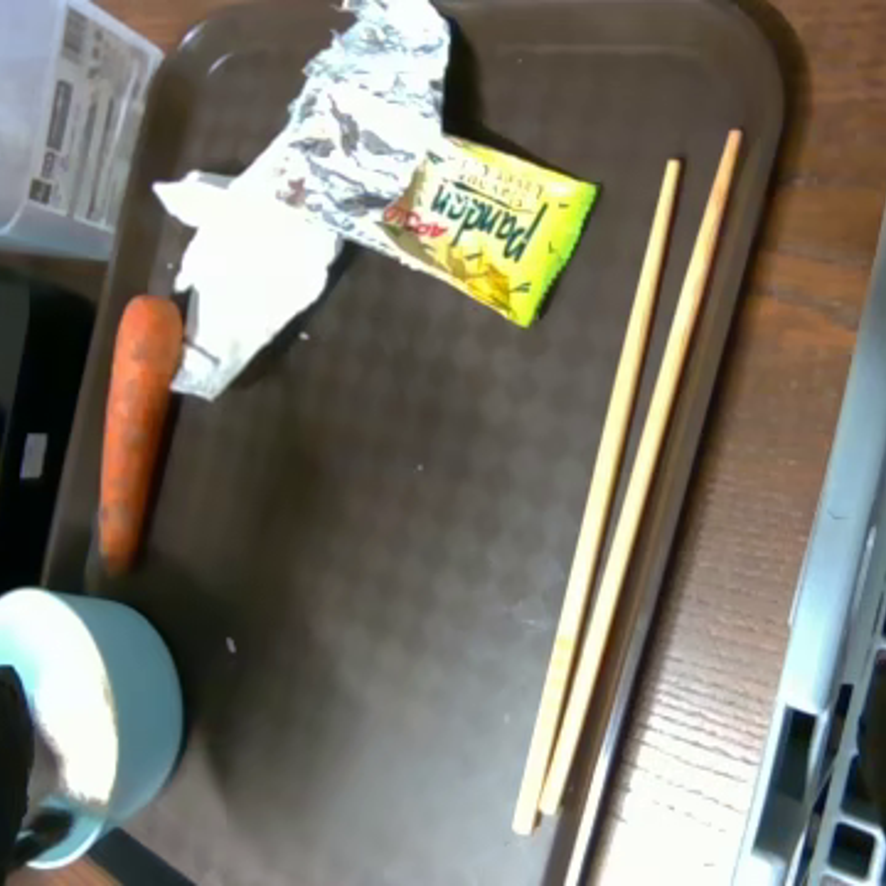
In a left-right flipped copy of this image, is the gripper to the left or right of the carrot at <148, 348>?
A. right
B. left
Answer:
B
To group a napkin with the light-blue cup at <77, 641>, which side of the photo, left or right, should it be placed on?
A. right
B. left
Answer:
B
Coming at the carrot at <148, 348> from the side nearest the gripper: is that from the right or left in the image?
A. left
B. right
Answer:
B
